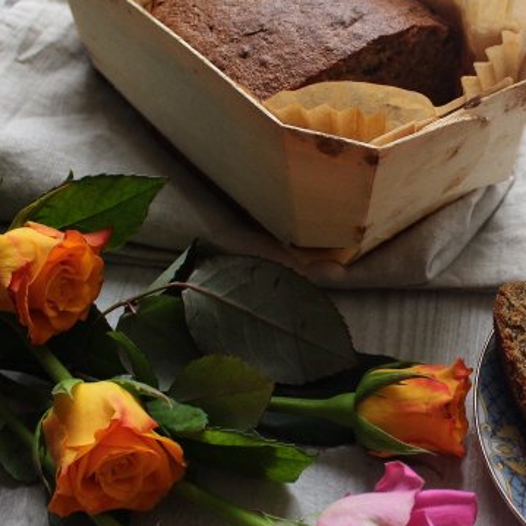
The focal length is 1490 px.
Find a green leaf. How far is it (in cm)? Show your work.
Position in the image: (267, 320)
Edge pixels: (191, 283), (355, 361)
Span in pixels = √((355 − 191)² + (361 − 283)²) = 182 px
Actual span ≈ 6.4 cm
Depth = focal length × actual span ÷ span in pixels = 1490 × 6.4 ÷ 182 = 52.4 cm
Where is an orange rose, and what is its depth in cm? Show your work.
Position in the image: (107, 452)
Edge pixels: (54, 402), (158, 500)
Span in pixels = √((158 − 54)² + (500 − 402)²) = 143 px
Actual span ≈ 4.4 cm
Depth = focal length × actual span ÷ span in pixels = 1490 × 4.4 ÷ 143 = 45.8 cm
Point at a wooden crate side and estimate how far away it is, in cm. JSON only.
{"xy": [447, 161], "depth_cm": 55.2}
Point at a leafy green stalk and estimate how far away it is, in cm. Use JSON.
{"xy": [252, 522], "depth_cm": 47.5}
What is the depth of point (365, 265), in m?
0.580
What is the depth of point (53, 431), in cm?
47.0
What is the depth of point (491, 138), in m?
0.559
